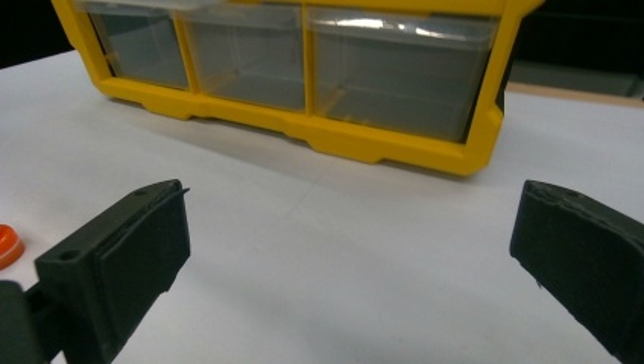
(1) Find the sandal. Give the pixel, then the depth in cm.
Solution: not in frame
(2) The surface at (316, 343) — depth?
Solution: 14.6 cm
